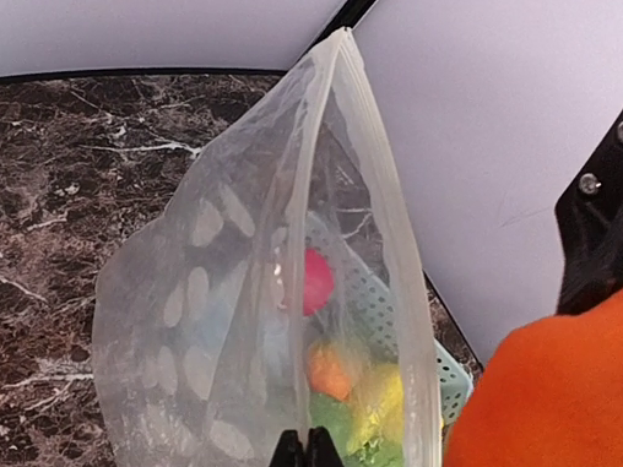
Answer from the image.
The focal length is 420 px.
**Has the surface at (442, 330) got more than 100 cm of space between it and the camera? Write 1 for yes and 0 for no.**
0

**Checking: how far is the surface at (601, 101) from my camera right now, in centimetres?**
47.8 cm

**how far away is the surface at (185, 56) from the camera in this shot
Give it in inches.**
23.2 in

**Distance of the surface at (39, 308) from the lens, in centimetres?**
31.1 cm

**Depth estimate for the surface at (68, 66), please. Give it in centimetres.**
46.5 cm

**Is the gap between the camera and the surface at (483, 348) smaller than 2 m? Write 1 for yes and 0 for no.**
1

